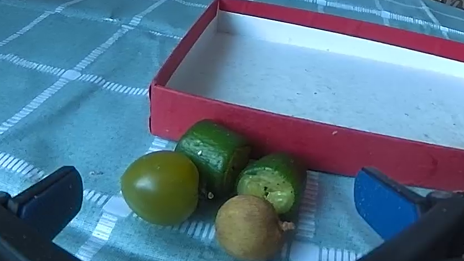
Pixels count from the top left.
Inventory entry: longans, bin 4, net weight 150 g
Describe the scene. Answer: A small round green fruit, two cut green vegetable pieces and a small round brown fruit sit together on a blue-green cloth with white stripes. Behind them is a shallow box with red sides and a white interior. Two dark gripper fingers reach in from the bottom corners.
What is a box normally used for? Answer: It is used for holding or storing things.
Find the distance between the brown longan at pixel x=248, y=227 and the camera. Answer in millimeters. Answer: 152 millimeters
Can you see whether the green tomato at pixel x=161, y=187 or the shallow red box at pixel x=343, y=146 is farther from the camera? Answer: the shallow red box
Looking at the green tomato at pixel x=161, y=187, how wide is it? Answer in millimeters. Answer: 34 millimeters
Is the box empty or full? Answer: The part of the box in view looks empty.
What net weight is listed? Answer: 150 g
